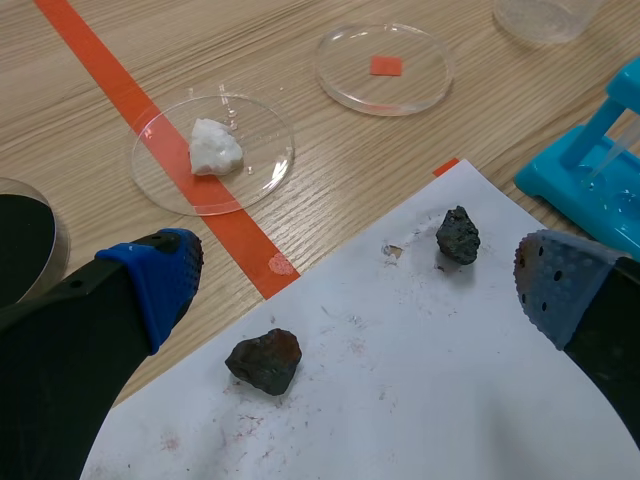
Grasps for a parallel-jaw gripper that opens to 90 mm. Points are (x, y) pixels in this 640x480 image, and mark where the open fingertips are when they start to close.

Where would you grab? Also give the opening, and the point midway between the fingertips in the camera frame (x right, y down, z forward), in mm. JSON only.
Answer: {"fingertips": [[170, 162], [258, 141]], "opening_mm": 49, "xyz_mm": [-60, -53, 217]}

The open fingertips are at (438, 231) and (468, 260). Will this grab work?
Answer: No

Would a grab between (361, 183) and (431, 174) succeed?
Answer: No

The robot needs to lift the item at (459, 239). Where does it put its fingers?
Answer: [[411, 245], [489, 240]]

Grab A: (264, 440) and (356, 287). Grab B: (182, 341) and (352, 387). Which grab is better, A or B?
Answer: B

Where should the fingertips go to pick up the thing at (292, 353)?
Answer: [[204, 387], [322, 334]]

